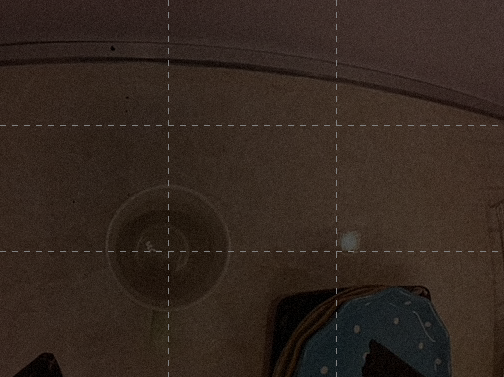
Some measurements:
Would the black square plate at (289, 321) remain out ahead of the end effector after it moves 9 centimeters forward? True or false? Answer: True
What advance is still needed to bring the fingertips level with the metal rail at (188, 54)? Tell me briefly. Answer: The metal rail at (188, 54): 34.4 centimeters.
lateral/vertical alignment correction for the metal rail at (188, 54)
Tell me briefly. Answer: Approximately 2.1 centimeters left and 6.6 centimeters up.
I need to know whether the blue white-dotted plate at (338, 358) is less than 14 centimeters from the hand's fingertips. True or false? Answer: False
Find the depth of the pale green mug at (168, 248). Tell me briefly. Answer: Maybe 32.2 centimeters.
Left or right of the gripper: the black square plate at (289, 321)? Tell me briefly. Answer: right
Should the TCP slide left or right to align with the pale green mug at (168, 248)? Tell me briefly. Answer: My answer: left.
